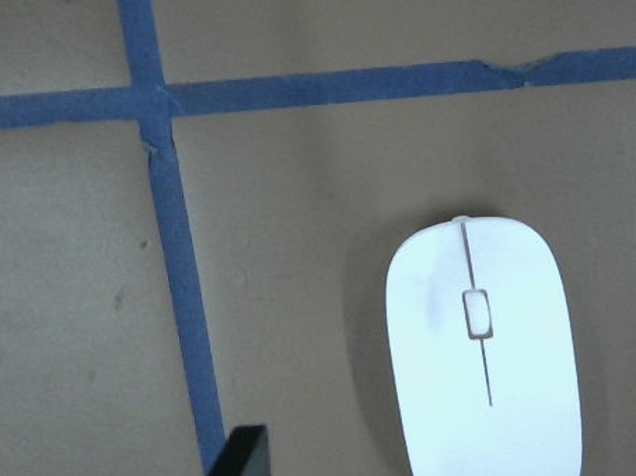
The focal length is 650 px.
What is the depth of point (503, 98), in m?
0.203
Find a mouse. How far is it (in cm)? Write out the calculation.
Location: (478, 321)
Endpoints: (395, 379), (573, 354)
Span in pixels = √((573 − 395)² + (379 − 354)²) = 180 px
Actual span ≈ 5.6 cm
Depth = focal length × actual span ÷ span in pixels = 650 × 5.6 ÷ 180 = 20.2 cm
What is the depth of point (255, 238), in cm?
21.2
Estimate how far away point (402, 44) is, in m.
0.198
